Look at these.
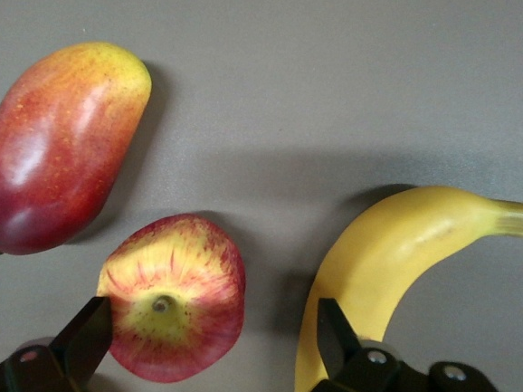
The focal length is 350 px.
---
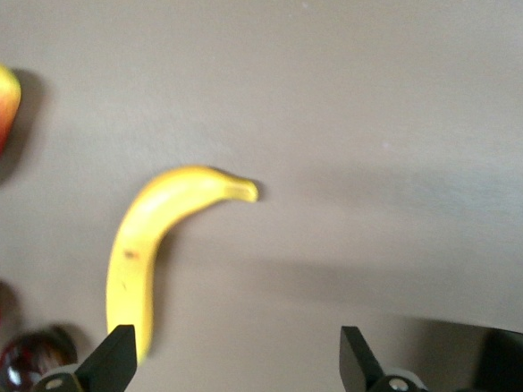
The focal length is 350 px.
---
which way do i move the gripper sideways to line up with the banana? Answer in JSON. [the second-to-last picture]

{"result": "right"}

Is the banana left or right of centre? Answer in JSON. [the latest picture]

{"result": "left"}

